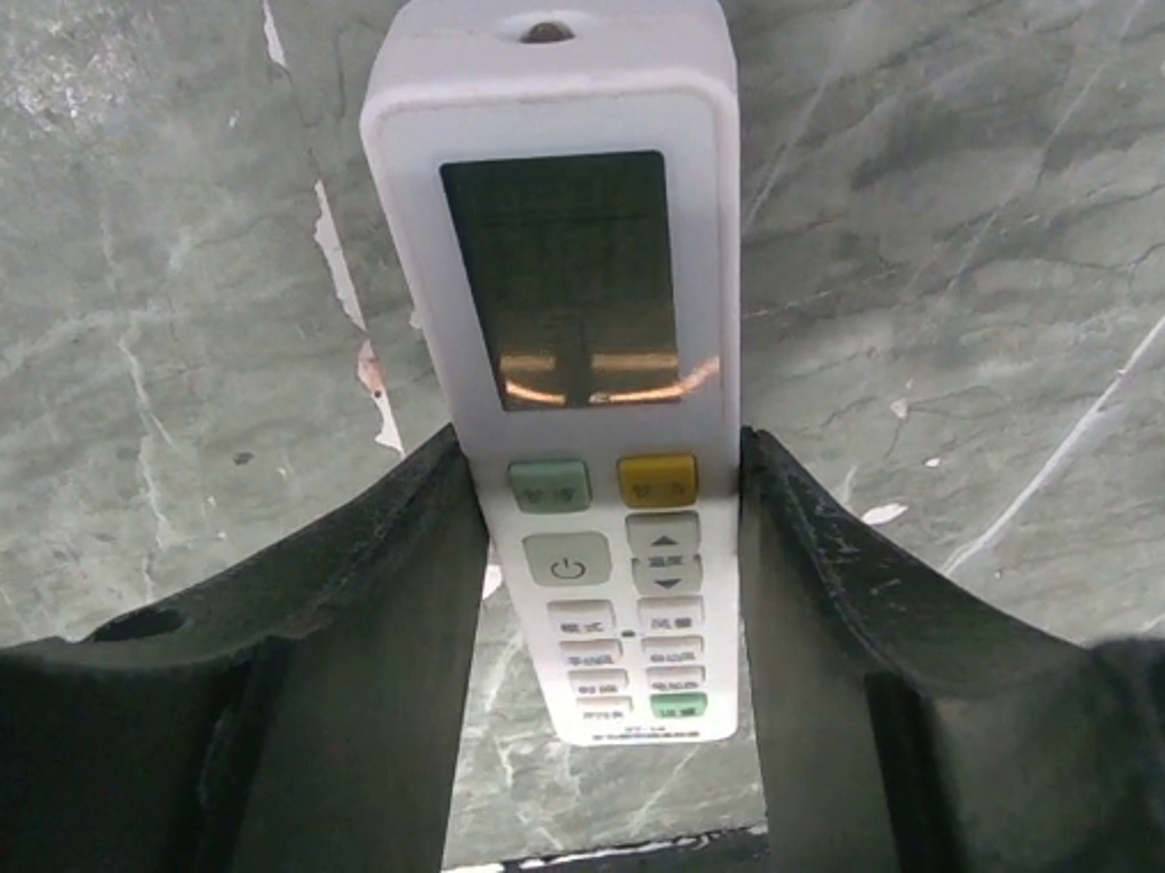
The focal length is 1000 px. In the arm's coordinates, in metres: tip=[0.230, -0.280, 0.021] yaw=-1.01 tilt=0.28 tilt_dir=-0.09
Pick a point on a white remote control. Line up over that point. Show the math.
White remote control: at (587, 345)
Spot straight below the gripper: (616, 444)
Gap right in the image ~ -0.005 m
Gap up in the image ~ 0.034 m
Image right, in the arm's axes = (cos(yaw), sin(yaw)) = (cos(-1.01), sin(-1.01)) = (0.532, -0.847)
Image up, in the arm's axes = (-sin(yaw), cos(yaw)) = (0.847, 0.532)
Move = gap right * image right + gap up * image up = -0.005 * (0.532, -0.847) + 0.034 * (0.847, 0.532) = (0.026, 0.022) m
New position = tip + move = (0.230, -0.280) + (0.026, 0.022) = (0.256, -0.258) m
Distance to move = sqrt(0.026**2 + 0.022**2) = 0.034 m
Lined up before the move (within 0.02 m)? 0.034 >= 0.02, so no
